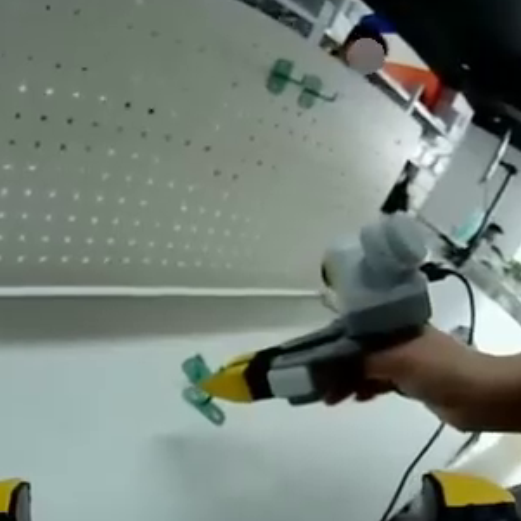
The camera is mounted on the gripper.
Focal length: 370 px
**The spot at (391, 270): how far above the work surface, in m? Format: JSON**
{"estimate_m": 0.223}

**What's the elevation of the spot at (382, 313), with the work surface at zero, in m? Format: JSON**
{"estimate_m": 0.197}

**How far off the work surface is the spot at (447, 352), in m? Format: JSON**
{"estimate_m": 0.201}

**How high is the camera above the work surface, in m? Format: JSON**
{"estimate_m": 0.279}

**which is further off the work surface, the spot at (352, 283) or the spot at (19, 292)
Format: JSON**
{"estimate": "spot at (352, 283)"}

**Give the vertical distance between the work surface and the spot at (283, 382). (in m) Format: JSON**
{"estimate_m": 0.123}

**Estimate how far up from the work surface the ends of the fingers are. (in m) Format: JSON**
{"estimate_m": 0.173}

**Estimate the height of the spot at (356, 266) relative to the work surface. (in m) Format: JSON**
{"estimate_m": 0.212}

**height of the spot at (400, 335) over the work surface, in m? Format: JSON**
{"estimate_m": 0.188}

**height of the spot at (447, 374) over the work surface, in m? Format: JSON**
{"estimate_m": 0.193}

